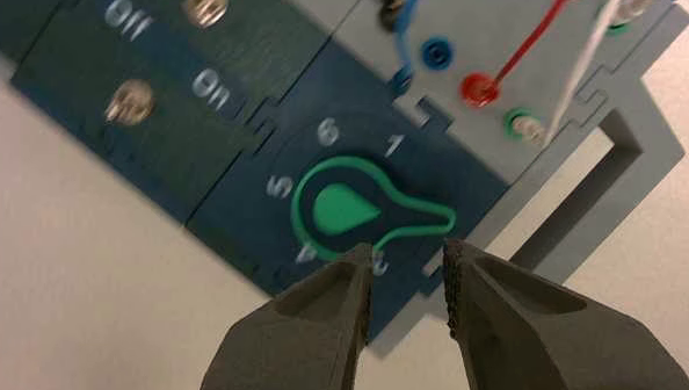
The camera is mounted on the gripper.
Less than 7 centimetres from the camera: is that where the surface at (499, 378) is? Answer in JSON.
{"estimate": false}
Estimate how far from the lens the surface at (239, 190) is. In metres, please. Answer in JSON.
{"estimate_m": 0.220}
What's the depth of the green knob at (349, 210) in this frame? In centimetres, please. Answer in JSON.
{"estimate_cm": 19.4}
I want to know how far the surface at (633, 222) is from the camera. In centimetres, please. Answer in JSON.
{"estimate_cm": 28.5}
